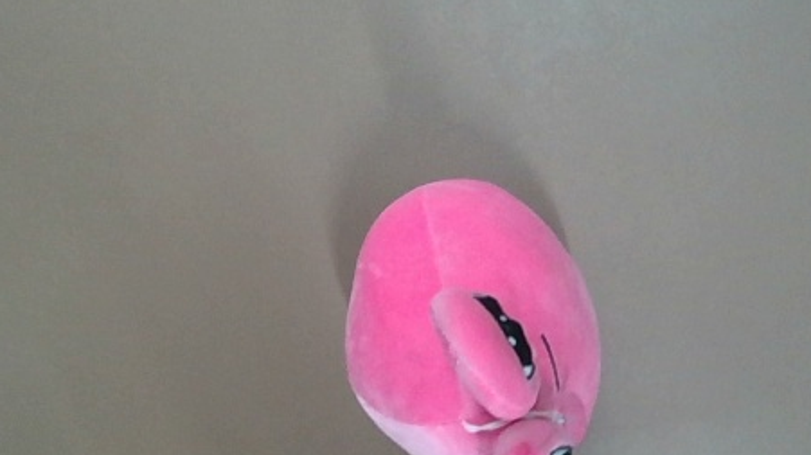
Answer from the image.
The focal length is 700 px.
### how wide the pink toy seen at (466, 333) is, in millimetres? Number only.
161

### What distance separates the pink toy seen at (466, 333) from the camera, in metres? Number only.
0.294

